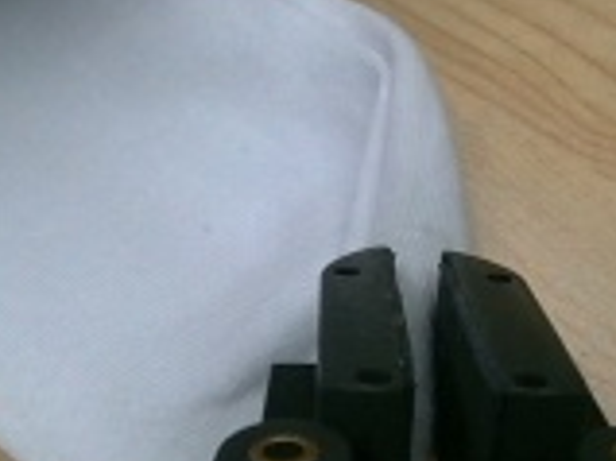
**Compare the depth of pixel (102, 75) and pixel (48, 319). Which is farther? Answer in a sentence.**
Looking at pixel (102, 75) and pixel (48, 319), the one further back is pixel (102, 75).

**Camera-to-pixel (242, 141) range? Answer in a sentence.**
Measured from the camera, pixel (242, 141) is 131 mm away.

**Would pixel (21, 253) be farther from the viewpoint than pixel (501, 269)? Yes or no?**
Yes.

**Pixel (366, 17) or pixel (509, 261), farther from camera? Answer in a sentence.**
In this photo, of pixel (366, 17) and pixel (509, 261), the more distant one is pixel (366, 17).

